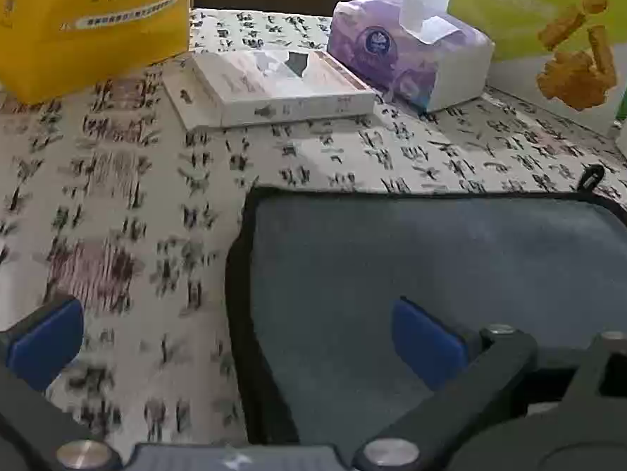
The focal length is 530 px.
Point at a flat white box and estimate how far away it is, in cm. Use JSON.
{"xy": [278, 90], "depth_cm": 39.6}
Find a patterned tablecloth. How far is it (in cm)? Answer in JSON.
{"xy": [30, 210], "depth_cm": 29.2}
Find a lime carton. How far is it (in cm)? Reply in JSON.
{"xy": [553, 19], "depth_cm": 43.4}
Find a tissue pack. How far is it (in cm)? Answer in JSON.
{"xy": [411, 48], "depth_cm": 42.2}
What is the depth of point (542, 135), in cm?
43.4
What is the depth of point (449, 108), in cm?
45.5
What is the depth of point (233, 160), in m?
0.353
